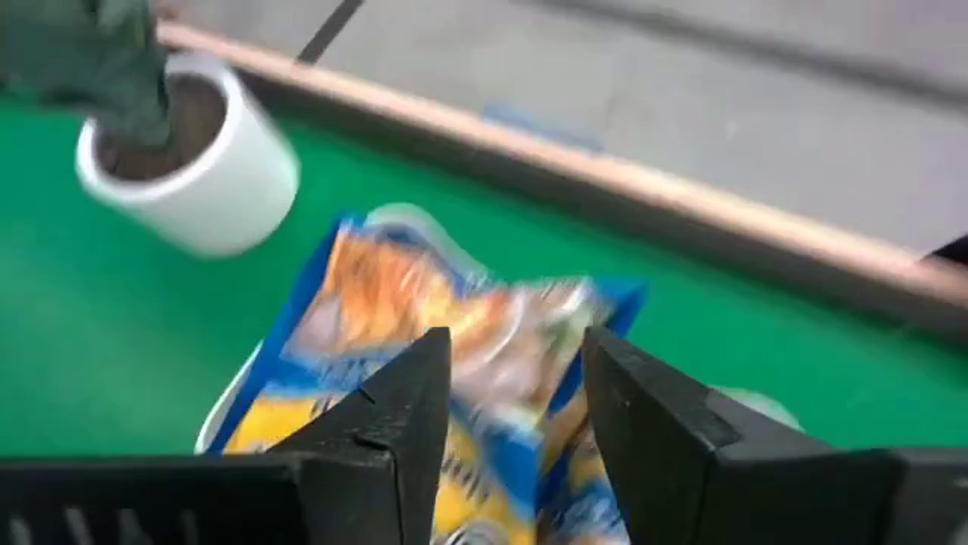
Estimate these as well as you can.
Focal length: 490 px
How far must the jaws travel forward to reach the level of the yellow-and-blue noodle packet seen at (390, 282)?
106mm.
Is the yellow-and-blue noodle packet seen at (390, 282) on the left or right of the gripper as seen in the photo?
Left.
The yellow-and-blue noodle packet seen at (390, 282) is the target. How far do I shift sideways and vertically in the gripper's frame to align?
Left 50mm; down 26mm.
